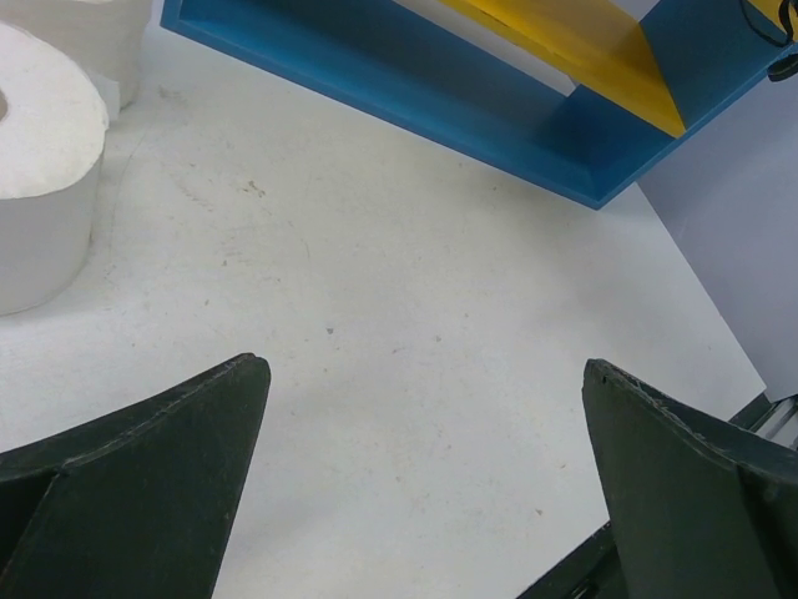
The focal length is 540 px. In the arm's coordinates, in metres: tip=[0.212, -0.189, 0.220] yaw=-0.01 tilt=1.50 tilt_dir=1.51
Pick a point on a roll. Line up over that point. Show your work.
Roll: at (13, 124)
Spot straight below the gripper: (223, 519)
Gap right in the picture: about -0.147 m
Gap up in the picture: about 0.127 m
Picture right, in the arm's axes = (cos(yaw), sin(yaw)) = (cos(-0.01), sin(-0.01)) = (1.000, -0.010)
Picture up, in the arm's axes = (-sin(yaw), cos(yaw)) = (0.010, 1.000)
Move = gap right * picture right + gap up * picture up = -0.147 * (1.000, -0.010) + 0.127 * (0.010, 1.000) = (-0.146, 0.128) m
Goal = tip + move = (0.212, -0.189) + (-0.146, 0.128) = (0.066, -0.061) m
Length of the move = sqrt((-0.146)^2 + 0.128^2) = 0.194 m
Already lined up (within 0.02 m)? 0.194 >= 0.02, so no
